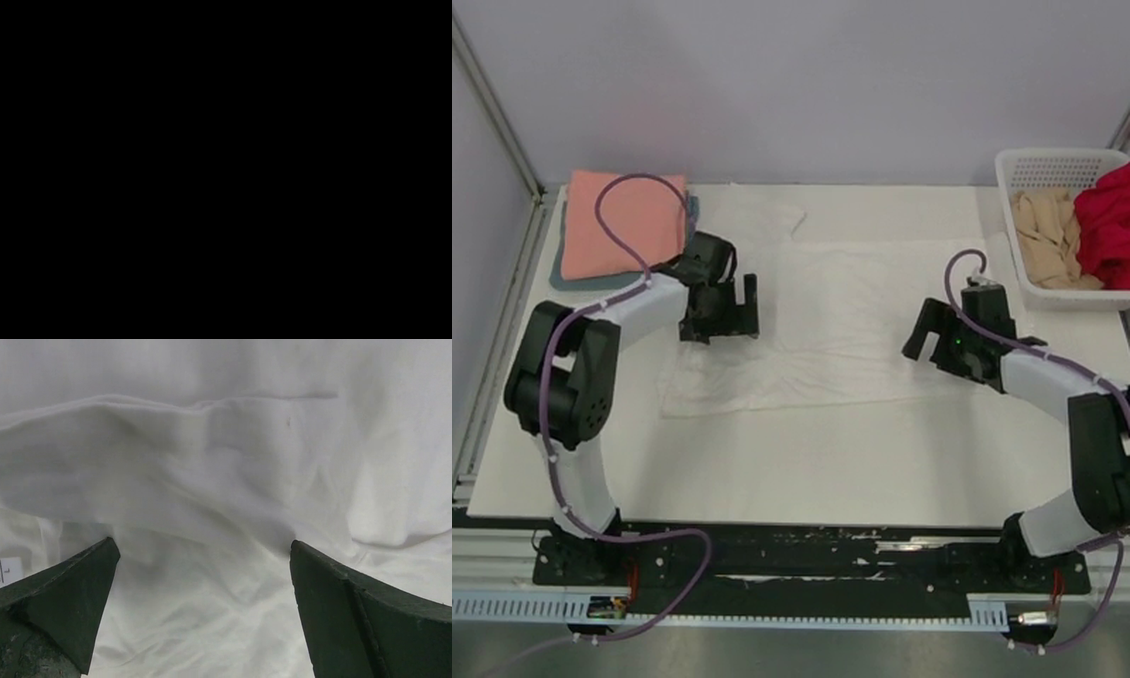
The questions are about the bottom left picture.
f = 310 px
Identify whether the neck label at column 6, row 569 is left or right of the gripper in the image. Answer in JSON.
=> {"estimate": "left"}
